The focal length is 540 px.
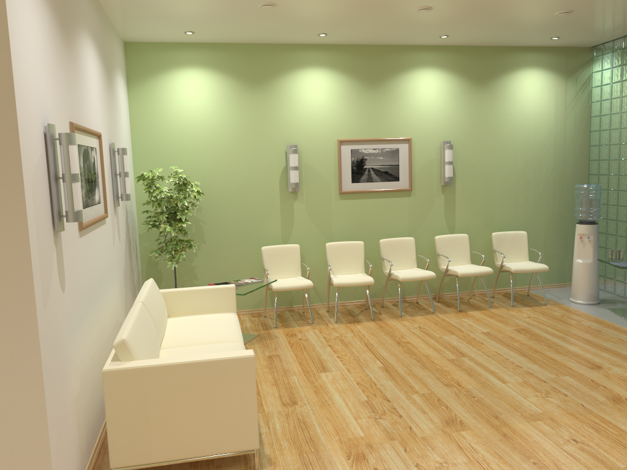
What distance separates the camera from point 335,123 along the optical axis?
22.6 ft

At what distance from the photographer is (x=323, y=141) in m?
6.89

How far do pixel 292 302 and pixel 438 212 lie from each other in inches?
90.2

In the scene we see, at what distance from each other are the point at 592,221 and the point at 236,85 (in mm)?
4725

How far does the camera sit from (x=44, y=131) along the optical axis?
2.87 meters

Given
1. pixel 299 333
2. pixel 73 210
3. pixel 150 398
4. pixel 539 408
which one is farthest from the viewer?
pixel 299 333

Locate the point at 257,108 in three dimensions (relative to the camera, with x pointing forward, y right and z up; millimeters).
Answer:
(6683, -690, 1564)

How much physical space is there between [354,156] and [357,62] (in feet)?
3.90

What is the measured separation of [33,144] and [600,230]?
23.7 ft

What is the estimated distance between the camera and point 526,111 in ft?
24.3

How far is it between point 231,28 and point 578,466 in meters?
5.09

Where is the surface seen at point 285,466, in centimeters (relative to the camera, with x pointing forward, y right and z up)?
(338, -17, -144)

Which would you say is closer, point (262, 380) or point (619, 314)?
point (262, 380)

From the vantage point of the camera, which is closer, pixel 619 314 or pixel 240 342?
pixel 240 342

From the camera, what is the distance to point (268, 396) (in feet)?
14.5

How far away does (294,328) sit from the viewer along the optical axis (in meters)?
6.24

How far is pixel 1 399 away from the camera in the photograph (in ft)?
8.49

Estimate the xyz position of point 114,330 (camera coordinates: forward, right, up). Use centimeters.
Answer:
(458, -168, -81)

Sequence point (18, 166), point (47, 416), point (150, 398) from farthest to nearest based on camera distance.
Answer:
point (150, 398), point (47, 416), point (18, 166)

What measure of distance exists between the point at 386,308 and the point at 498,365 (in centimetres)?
222

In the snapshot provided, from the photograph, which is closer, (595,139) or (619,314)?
(619,314)

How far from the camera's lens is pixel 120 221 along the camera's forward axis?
5296 mm

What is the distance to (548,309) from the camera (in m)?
6.70
